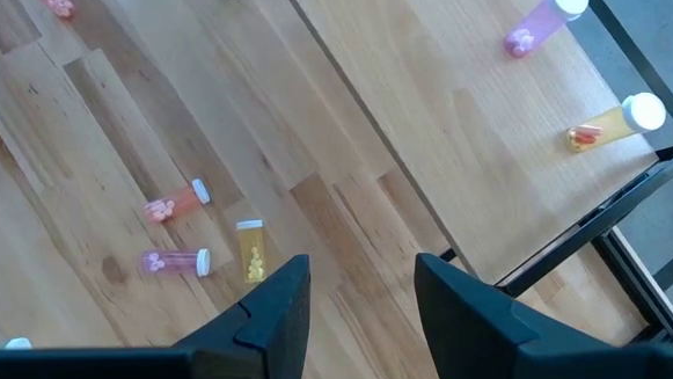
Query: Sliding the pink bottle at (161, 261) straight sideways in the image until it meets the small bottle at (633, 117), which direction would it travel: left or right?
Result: Right.
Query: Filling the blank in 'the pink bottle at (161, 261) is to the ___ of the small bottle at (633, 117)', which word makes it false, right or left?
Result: Right.
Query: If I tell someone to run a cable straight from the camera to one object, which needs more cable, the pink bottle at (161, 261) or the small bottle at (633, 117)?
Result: The pink bottle.
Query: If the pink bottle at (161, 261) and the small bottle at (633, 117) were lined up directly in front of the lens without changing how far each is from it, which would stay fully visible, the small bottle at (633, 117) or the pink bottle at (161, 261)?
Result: The small bottle.
